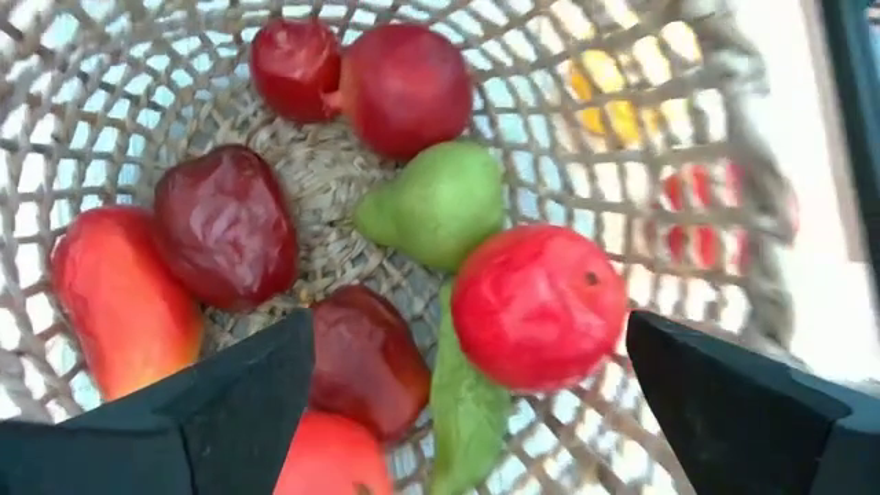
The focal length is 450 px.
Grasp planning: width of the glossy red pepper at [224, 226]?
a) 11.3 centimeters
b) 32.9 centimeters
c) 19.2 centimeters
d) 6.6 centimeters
d)
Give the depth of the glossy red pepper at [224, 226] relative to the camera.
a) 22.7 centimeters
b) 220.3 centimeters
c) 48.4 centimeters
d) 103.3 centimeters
a)
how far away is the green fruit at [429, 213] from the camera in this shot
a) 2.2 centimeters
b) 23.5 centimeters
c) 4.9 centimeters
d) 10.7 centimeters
b)
